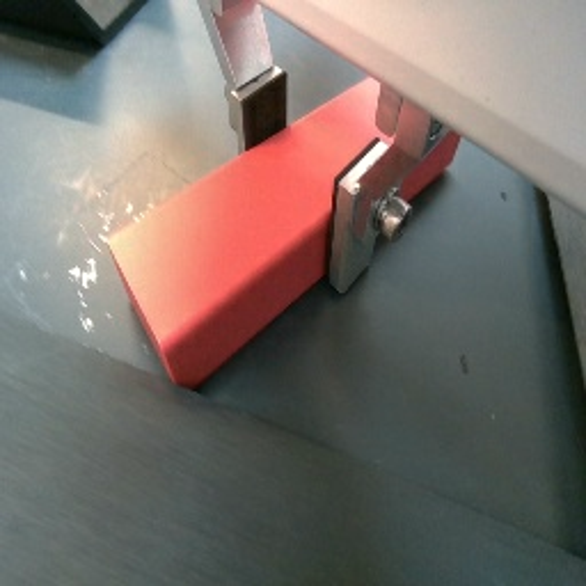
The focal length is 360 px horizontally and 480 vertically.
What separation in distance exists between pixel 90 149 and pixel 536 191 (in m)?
0.218

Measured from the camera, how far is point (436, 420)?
4.62 inches

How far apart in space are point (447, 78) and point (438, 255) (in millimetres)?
93

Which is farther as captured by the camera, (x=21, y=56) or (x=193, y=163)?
(x=21, y=56)

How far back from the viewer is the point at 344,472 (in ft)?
0.307

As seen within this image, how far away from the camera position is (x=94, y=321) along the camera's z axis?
130mm

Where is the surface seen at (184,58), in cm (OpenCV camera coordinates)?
(-6.2, -10.7, 21.6)

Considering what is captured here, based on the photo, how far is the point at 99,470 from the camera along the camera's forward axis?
71 millimetres

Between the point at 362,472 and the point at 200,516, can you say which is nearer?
the point at 200,516

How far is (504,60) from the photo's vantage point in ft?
0.191

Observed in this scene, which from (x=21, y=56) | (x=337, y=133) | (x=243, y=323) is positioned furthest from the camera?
(x=21, y=56)

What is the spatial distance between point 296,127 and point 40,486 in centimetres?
13.1

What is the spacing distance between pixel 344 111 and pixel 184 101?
91 mm

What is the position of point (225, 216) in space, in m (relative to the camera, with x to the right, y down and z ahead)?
(-0.022, -0.020, 0.127)

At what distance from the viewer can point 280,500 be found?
79 millimetres

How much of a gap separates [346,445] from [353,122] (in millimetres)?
101

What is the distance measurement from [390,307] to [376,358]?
0.060 ft

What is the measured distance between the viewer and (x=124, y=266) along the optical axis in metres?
0.117

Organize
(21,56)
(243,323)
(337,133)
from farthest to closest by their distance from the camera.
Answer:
(21,56) → (337,133) → (243,323)

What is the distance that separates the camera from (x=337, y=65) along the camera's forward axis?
8.61 inches

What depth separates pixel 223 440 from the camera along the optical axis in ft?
0.300

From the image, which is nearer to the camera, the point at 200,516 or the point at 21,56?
the point at 200,516

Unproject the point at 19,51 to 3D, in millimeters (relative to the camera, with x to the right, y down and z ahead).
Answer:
(-159, -108, 212)
